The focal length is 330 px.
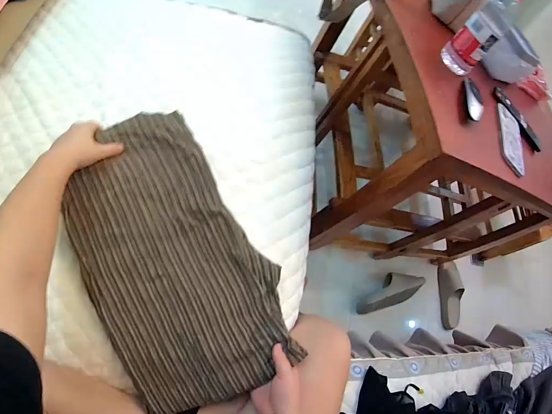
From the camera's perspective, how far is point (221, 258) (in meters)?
0.493

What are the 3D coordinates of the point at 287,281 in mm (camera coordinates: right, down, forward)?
(21, 124, 553)

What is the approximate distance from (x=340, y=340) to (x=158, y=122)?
473 millimetres

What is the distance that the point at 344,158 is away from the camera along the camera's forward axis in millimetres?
882

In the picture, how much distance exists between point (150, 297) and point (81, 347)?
14.4 cm

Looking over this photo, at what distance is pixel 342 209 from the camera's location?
787 millimetres

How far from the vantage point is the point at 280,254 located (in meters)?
0.559

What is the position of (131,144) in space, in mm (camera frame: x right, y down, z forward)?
(-226, -103, 486)

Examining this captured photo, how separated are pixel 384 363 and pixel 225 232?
42.7 centimetres

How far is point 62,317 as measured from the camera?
40.9 centimetres

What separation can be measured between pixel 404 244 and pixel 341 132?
0.450 metres

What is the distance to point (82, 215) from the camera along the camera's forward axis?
426mm

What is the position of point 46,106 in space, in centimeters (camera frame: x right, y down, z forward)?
(-40.5, -19.2, 47.9)

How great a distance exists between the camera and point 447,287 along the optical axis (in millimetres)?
1165

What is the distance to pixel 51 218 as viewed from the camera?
11.56 inches

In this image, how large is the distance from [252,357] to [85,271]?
27.6 cm

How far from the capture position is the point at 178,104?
56.6cm

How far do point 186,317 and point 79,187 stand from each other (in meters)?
0.251
